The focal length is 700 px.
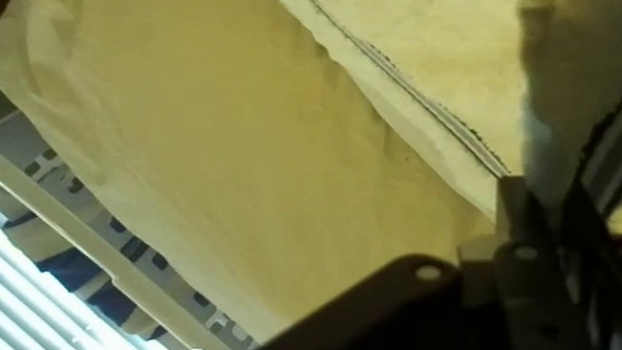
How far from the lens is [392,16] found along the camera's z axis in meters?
0.261

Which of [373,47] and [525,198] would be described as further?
[373,47]

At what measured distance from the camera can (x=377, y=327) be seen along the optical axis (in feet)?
0.346

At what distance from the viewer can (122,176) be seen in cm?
64.2

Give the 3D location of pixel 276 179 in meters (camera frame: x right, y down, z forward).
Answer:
(-0.023, 0.003, 0.517)

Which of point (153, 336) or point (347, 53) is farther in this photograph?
point (153, 336)

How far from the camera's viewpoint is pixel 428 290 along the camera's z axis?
113 millimetres

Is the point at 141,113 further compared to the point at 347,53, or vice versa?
the point at 141,113

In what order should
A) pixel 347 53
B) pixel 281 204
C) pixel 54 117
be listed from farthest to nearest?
pixel 54 117
pixel 281 204
pixel 347 53

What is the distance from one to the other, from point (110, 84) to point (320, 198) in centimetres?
19.1

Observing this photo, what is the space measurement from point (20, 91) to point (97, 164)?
11.2 centimetres

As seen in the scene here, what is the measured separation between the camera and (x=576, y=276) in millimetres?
134

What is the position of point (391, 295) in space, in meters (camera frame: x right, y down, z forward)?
(0.013, 0.019, 0.113)

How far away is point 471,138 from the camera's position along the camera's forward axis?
298 millimetres

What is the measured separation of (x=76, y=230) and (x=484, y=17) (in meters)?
0.675

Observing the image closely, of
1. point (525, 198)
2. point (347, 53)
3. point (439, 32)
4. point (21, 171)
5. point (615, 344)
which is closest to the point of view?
point (615, 344)

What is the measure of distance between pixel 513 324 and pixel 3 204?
1125mm

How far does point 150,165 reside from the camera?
0.597m

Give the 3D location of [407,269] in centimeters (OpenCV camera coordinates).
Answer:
(1.7, 1.6, 12.0)

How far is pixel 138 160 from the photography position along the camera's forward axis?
607mm

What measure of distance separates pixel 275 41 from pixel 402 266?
13.82 inches

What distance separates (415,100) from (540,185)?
6.46 inches

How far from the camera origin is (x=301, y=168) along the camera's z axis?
1.641ft
